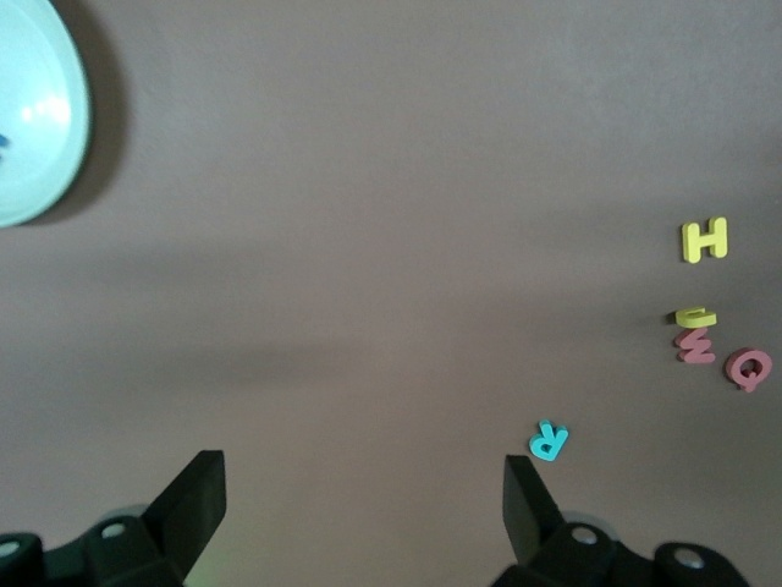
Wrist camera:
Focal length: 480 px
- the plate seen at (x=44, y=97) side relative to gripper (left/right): Left.
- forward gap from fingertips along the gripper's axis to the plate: 0.198 meters.
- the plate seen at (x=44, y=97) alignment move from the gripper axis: Left 0.248 meters and up 0.194 meters.
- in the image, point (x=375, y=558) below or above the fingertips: Below.
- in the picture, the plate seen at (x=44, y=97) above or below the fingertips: Above.
